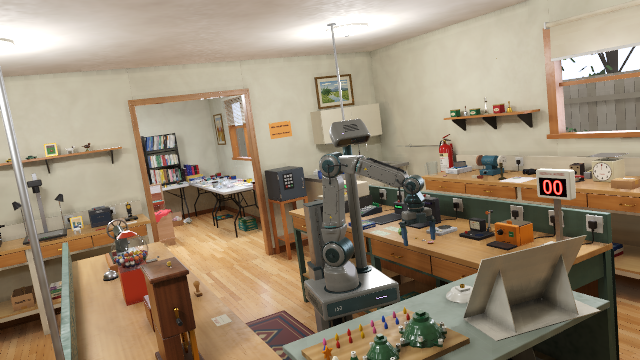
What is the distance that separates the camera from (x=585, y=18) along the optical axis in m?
3.879

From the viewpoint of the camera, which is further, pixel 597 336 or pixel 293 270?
pixel 293 270

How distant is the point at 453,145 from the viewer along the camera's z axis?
18.024 feet

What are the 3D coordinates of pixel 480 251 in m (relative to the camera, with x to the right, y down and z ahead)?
(0.834, 0.371, 2.470)

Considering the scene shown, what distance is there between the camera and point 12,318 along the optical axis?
169.02 inches

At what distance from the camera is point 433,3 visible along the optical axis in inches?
153.23

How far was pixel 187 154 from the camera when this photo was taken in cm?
947.3

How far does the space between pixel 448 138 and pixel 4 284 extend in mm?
4937

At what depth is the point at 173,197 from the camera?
939.1cm

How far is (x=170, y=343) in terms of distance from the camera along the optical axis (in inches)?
61.97

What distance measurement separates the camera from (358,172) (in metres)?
1.923

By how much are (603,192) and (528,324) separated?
2303 mm

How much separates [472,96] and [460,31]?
2.317 ft

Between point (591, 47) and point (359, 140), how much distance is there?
2.832m

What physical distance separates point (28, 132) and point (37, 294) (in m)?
1.598

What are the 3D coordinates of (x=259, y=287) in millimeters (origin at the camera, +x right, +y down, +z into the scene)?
(-625, 1111, 4913)

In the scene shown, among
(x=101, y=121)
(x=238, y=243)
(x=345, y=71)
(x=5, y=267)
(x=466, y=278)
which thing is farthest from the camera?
(x=238, y=243)

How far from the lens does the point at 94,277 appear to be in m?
2.965

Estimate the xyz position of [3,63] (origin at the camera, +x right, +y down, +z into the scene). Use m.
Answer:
(-2.634, -0.969, 3.956)

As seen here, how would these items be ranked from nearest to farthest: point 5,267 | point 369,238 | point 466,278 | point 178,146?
1. point 466,278
2. point 369,238
3. point 5,267
4. point 178,146

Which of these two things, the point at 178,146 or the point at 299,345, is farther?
the point at 178,146

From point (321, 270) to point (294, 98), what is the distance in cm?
414.1

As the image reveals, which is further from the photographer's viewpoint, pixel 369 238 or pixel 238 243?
pixel 238 243
